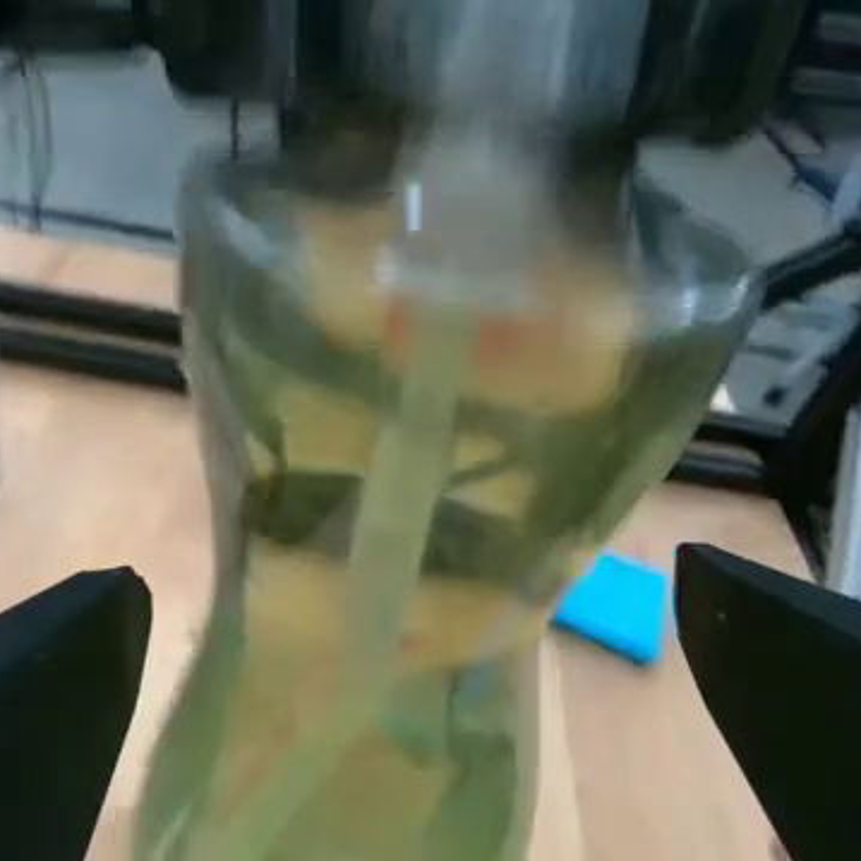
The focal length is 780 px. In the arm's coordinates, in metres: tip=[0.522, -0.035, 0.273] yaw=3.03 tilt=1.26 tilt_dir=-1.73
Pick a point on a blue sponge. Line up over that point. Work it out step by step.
Blue sponge: pixel (617, 610)
Spot straight below the gripper: (404, 575)
Error right in the picture: about 0.193 m
Error up in the picture: about 0.217 m (measured in the arm's xy plane; from this camera angle, the point appears below the landing spot)
Picture right, in the arm's axes = (cos(yaw), sin(yaw)) = (cos(3.03), sin(3.03)) = (-0.994, 0.111)
Picture up, in the arm's axes = (-sin(yaw), cos(yaw)) = (-0.111, -0.994)
Move = error right * picture right + error up * picture up = 0.193 * (-0.994, 0.111) + 0.217 * (-0.111, -0.994) = (-0.216, -0.194) m
Target = tip + move = (0.522, -0.035) + (-0.216, -0.194) = (0.306, -0.229) m
Distance to move = sqrt((-0.216)^2 + (-0.194)^2) = 0.290 m
Lined up to begin with (within 0.02 m)? 0.290 >= 0.02, so no
